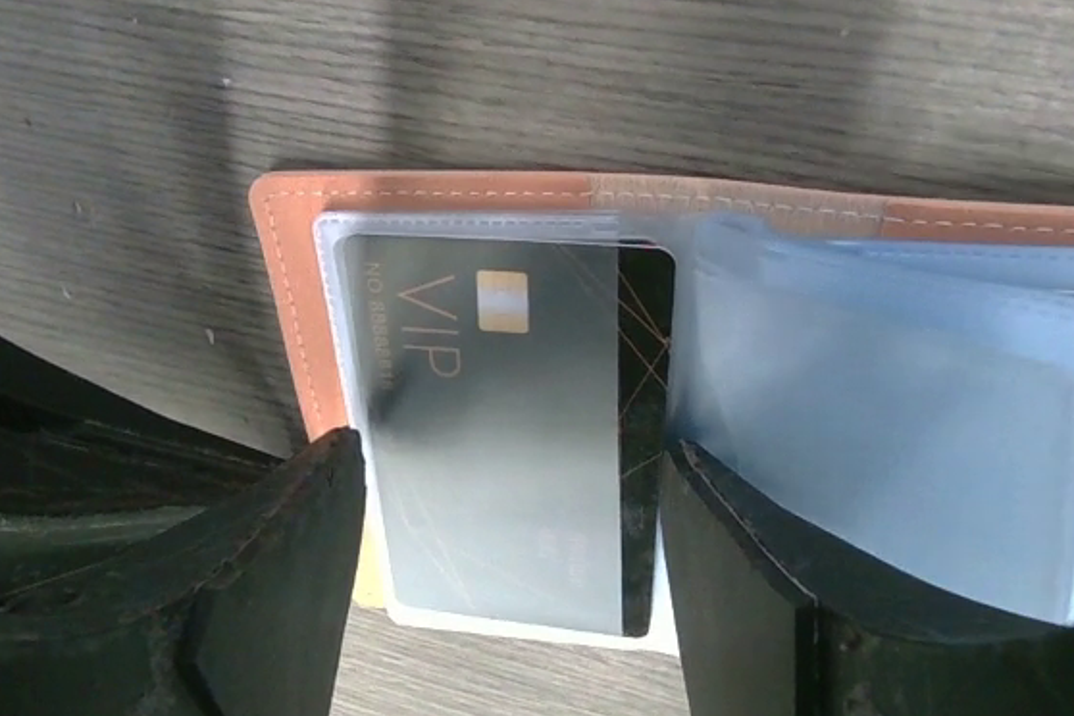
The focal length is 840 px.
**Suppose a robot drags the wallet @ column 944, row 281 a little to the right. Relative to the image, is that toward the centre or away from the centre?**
away from the centre

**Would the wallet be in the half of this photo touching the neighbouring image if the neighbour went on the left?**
no

